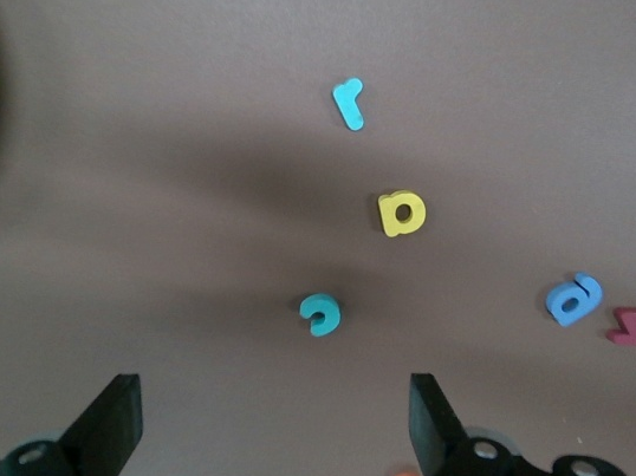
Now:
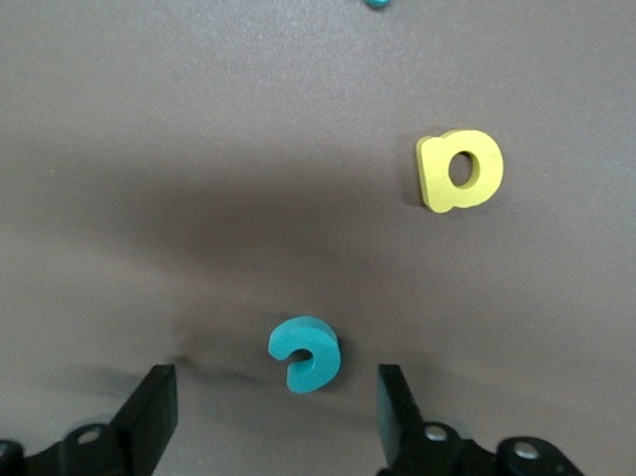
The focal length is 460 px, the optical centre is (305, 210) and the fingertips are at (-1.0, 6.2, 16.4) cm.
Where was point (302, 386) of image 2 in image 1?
[318, 332]
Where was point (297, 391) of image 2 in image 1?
[316, 335]
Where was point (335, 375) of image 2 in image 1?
[337, 325]
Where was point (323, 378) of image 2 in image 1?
[331, 327]
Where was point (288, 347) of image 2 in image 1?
[310, 311]
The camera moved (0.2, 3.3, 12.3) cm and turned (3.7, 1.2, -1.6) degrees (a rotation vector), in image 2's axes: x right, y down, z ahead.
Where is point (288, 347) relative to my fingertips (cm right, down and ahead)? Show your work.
In image 1: (310, 311)
Lens distortion: small, but the point shifts too little to triangulate reliably
Depth by eye ≈ 15.2 cm
Right of the camera = (x - centre x) × depth / focal length = (288 - 305) × 15.2 / 460 = -0.6 cm
Down from the camera = (y - centre y) × depth / focal length = (347 - 210) × 15.2 / 460 = 4.5 cm
Offset = (right, down, depth) - fingertips = (-0.6, 4.5, 15.2) - (-1.0, 6.2, 16.4) = (0.4, -1.7, -1.2) cm
Would the fingertips close on that exact spot? maybe
